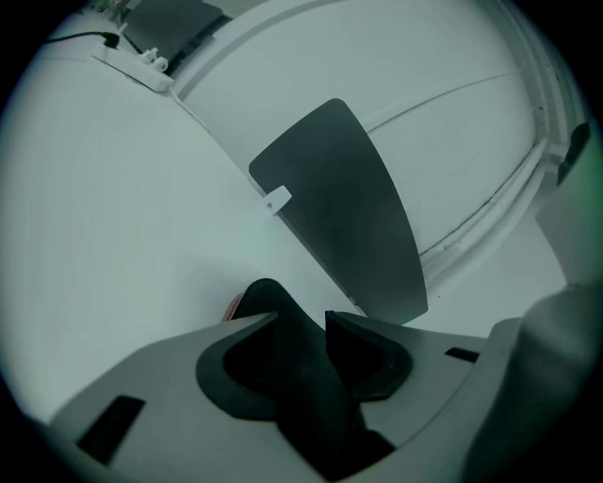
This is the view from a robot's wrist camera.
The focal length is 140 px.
Quick one: the spot at pixel [321, 187] or the spot at pixel [322, 242], which is farther out from the camera?
Answer:
Comparing the spot at pixel [322, 242] with the spot at pixel [321, 187], the object at greater depth is the spot at pixel [322, 242].
What's the distance between the spot at pixel [343, 197] and the spot at pixel [367, 338], in centimetres?
Answer:
Between the spot at pixel [343, 197] and the spot at pixel [367, 338], the distance is 24.3 centimetres.
am i right that the spot at pixel [431, 200] is further from camera than the spot at pixel [278, 208]
Answer:
yes
